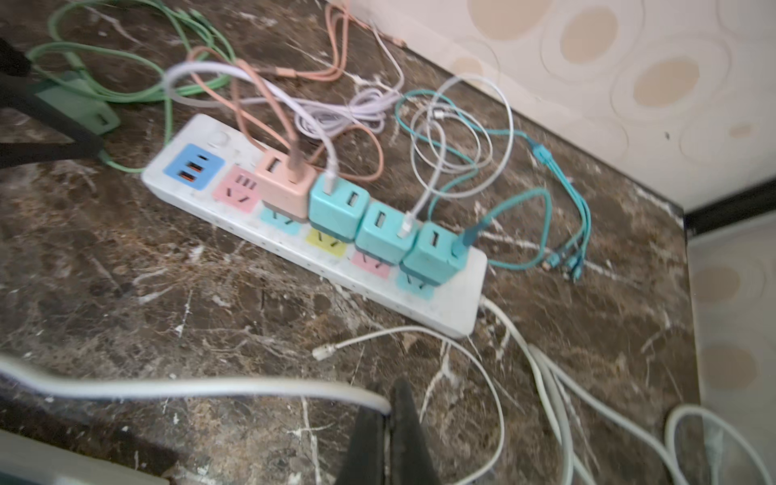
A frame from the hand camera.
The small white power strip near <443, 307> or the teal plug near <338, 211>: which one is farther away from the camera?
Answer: It would be the small white power strip.
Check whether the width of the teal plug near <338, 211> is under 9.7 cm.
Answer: yes
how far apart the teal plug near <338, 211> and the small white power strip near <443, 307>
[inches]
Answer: ~4.6 in
